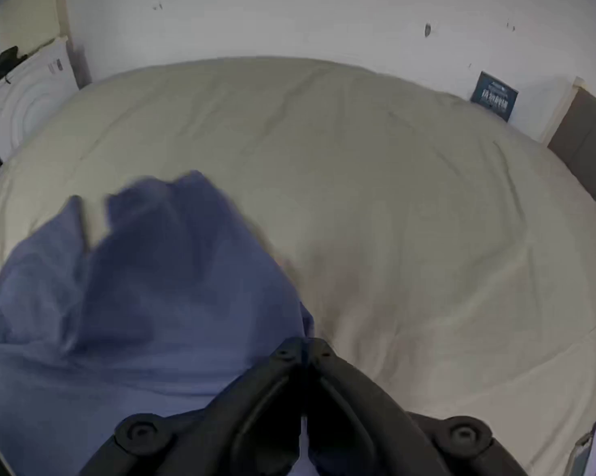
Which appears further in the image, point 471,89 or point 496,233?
point 471,89

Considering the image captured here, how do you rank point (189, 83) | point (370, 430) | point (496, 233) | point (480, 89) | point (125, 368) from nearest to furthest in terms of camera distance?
point (370, 430)
point (125, 368)
point (496, 233)
point (189, 83)
point (480, 89)

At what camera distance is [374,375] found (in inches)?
5.23

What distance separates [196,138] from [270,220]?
0.563ft

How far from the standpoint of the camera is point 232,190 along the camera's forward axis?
212 millimetres

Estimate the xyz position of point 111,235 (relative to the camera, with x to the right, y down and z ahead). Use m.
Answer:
(-0.177, -0.003, 0.173)

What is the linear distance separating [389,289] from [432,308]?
0.133ft

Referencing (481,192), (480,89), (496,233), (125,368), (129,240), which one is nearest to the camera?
(125,368)

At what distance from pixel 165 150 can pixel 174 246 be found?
156 millimetres

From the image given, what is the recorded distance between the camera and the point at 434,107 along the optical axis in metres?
0.370

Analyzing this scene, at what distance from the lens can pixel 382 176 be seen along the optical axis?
0.230 metres

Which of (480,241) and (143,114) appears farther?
(143,114)

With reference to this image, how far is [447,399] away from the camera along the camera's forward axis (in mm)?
118

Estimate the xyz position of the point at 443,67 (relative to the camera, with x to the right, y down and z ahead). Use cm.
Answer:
(47.3, -57.0, 51.8)

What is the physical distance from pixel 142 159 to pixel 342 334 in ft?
0.987

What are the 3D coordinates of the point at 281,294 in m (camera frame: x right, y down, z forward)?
(-0.011, 0.039, 0.156)

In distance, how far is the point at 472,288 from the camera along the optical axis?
0.537 ft

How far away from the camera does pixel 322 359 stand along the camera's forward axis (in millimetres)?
85

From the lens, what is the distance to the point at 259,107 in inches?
12.21

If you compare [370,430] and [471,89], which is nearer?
[370,430]

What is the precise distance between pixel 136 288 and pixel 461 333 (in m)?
0.265

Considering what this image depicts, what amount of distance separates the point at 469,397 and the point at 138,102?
2.250ft

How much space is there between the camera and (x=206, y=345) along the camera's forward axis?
0.142 metres
